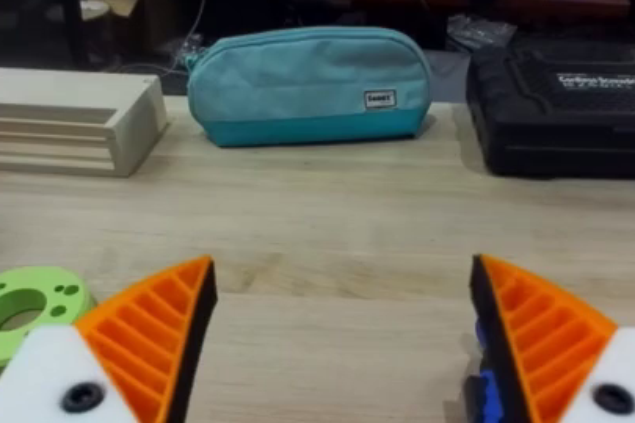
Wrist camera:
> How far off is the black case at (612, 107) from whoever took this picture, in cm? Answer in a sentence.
The z-distance from the camera to the black case at (612, 107) is 49.3cm.
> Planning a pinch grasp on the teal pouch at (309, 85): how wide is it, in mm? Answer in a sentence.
The true width of the teal pouch at (309, 85) is 108mm.
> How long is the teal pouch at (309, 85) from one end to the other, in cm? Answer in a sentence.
At its longest, the teal pouch at (309, 85) measures roughly 23.6cm.
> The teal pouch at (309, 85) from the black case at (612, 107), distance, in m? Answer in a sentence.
The teal pouch at (309, 85) and the black case at (612, 107) are 0.270m apart.
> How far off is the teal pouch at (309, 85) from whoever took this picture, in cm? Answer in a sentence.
The range from the camera to the teal pouch at (309, 85) is 54.5cm.
